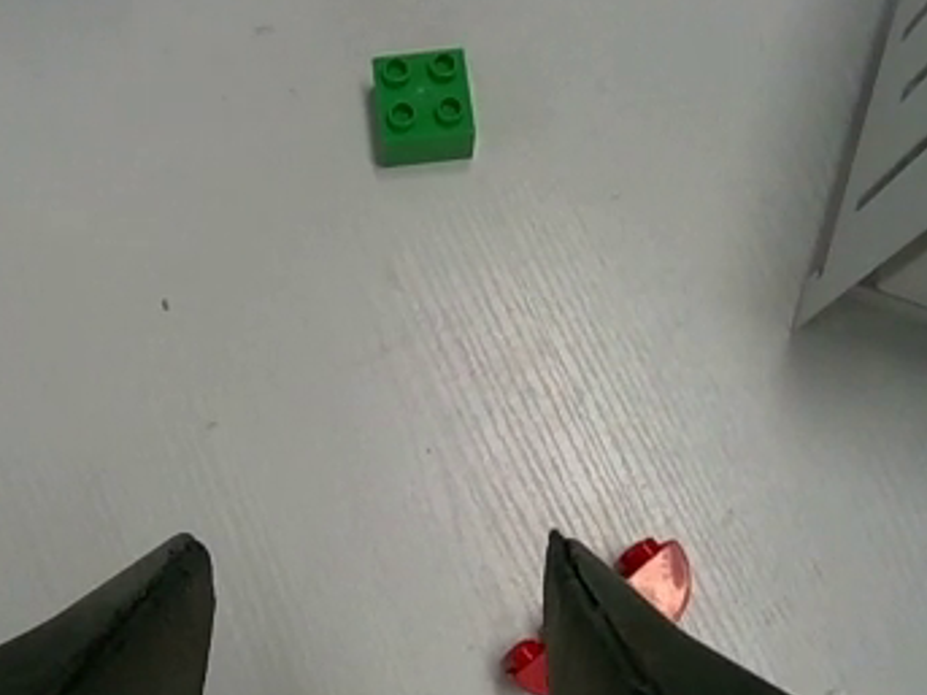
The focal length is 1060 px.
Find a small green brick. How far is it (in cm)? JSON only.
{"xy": [422, 96], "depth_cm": 35.4}
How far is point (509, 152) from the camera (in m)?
0.370
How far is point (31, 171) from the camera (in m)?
0.369
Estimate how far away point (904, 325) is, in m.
0.359
